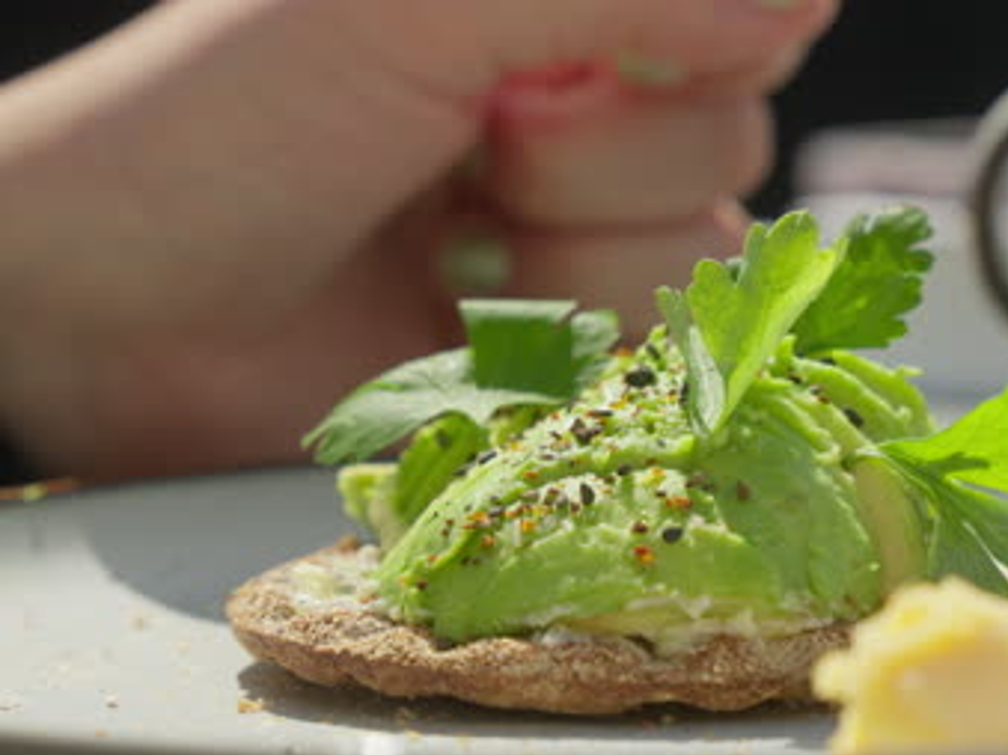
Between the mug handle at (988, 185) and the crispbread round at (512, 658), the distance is 26.1 cm.
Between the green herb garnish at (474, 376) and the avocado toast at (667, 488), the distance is 5.1 cm.
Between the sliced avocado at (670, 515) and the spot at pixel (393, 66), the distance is 20.3 cm.
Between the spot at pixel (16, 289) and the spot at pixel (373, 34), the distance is 8.7 cm.
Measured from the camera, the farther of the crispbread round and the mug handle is the mug handle.
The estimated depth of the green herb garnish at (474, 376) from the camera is 43.1 cm.
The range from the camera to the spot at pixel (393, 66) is 56.9 cm.
